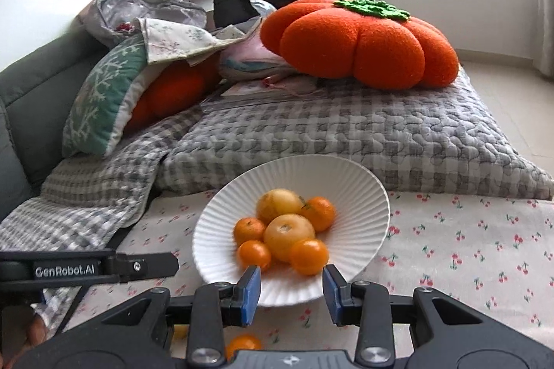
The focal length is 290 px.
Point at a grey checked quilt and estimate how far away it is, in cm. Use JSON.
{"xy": [439, 141], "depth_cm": 31.6}
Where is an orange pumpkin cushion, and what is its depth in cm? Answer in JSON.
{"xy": [373, 42], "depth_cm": 35.4}
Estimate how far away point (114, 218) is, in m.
0.389
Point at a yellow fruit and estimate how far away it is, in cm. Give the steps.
Position in the image: (276, 202)
Edges: (256, 211), (298, 196)
Span in the image = sqrt((298 - 256)^2 + (211 - 196)^2) = 45 px
Actual span: about 4.8 cm
Distance = focal length * actual span / span in the image = 290 * 4.8 / 45 = 30.9 cm
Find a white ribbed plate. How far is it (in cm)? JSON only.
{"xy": [355, 238], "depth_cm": 27.4}
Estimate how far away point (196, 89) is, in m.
0.590
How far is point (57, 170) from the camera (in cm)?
61.4
